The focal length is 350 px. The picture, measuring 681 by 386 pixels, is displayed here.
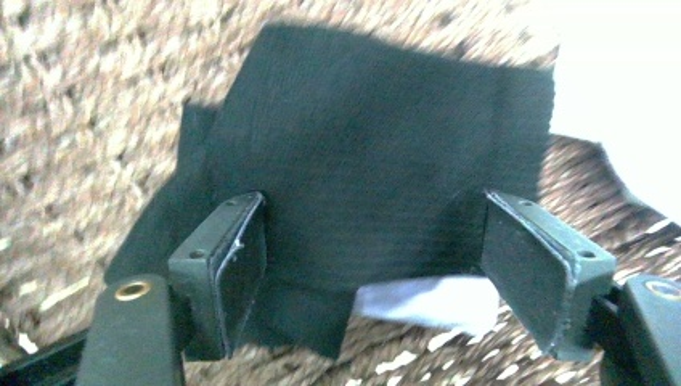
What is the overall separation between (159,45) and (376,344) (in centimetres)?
13.8

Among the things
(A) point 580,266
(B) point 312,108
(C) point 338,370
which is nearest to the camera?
(A) point 580,266

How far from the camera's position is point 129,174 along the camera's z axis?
4.68 inches

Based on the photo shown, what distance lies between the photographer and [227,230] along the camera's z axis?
0.074 meters

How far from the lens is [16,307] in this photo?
122 mm

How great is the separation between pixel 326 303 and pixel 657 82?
14.3cm

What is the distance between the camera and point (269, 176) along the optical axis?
92 mm

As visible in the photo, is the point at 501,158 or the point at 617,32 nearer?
the point at 501,158

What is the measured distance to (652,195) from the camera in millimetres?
124

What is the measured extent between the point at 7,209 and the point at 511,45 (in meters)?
0.185

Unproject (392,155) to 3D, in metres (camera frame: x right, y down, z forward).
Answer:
(0.014, -0.010, 0.093)

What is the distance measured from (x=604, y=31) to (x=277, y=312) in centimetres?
15.2

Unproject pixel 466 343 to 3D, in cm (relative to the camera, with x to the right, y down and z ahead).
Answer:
(5.5, 6.5, 15.1)

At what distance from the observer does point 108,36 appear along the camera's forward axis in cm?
10.9

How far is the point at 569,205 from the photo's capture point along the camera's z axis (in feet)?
0.479

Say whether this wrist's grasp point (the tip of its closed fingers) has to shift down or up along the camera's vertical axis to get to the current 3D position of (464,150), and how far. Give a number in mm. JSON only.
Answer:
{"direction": "up", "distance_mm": 19}

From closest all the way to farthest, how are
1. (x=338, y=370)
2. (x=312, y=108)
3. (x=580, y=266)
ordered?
1. (x=580, y=266)
2. (x=312, y=108)
3. (x=338, y=370)

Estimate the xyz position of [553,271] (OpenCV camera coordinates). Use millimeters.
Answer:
(43, 16, 70)

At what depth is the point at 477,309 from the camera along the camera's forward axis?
0.393ft

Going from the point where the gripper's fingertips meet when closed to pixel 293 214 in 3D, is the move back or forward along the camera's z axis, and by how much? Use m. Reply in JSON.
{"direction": "back", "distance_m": 0.019}

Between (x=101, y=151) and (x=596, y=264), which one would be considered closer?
(x=596, y=264)

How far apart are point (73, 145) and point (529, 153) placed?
0.470 feet

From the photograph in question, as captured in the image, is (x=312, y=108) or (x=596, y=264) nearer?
(x=596, y=264)

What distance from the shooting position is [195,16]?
11.2cm

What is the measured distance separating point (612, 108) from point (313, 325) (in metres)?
0.132

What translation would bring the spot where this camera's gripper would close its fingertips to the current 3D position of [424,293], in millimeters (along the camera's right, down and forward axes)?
(19, 27, 7)

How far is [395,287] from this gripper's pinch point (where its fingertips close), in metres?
0.027
